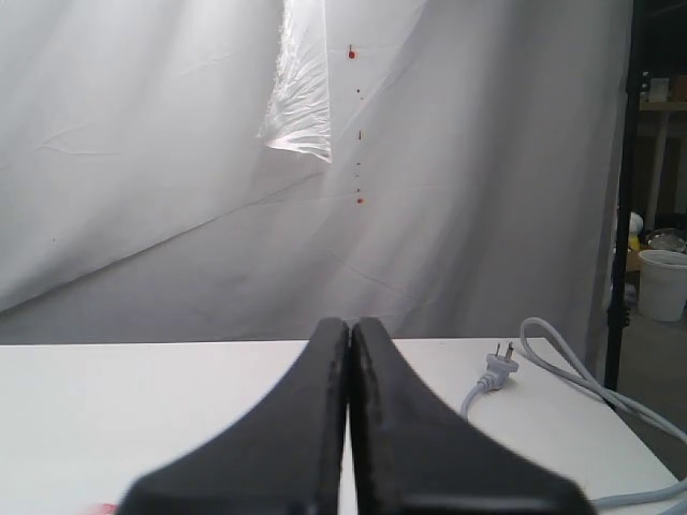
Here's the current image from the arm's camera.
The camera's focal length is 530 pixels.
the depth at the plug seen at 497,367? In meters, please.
0.619 meters
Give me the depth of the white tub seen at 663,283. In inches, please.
96.1 inches
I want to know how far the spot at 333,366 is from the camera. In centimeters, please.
9.2 centimeters
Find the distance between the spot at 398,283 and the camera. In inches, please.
41.1 inches
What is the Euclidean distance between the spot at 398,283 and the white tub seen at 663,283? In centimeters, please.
195.2 centimeters
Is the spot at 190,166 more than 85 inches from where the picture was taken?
no
